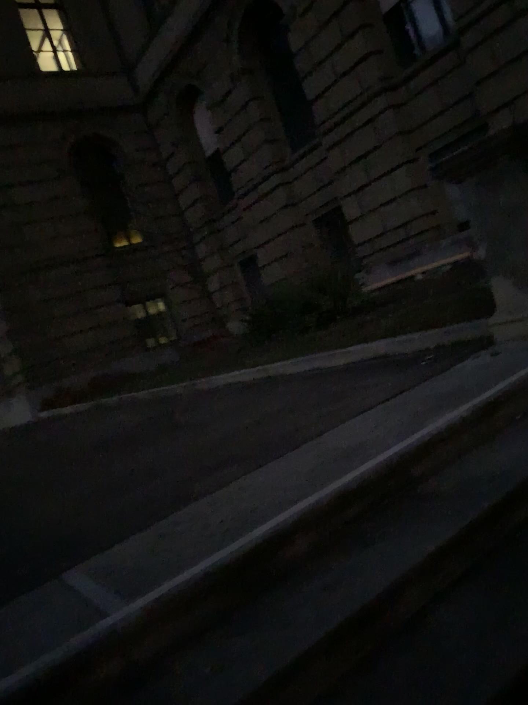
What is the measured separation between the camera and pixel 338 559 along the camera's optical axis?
5.58ft

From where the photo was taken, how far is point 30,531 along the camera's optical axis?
2850 millimetres

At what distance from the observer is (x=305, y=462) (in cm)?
229

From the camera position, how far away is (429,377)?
3.09 m

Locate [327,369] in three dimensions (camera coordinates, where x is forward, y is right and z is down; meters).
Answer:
(4.68, 0.52, 0.19)

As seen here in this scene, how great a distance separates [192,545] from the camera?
1.81 m

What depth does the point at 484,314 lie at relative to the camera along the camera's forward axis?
12.7 feet

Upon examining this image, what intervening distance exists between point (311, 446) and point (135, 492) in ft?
3.24

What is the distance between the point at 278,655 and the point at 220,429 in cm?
256

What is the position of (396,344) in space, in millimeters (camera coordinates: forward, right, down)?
(4281, 980, -5)

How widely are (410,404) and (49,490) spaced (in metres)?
2.56

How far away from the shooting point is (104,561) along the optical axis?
6.37 feet

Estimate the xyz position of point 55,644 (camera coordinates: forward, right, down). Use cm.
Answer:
(145, -52, 74)

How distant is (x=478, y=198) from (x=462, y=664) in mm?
2477

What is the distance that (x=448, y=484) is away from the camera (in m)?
1.96

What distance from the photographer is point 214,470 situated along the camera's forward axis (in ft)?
9.02
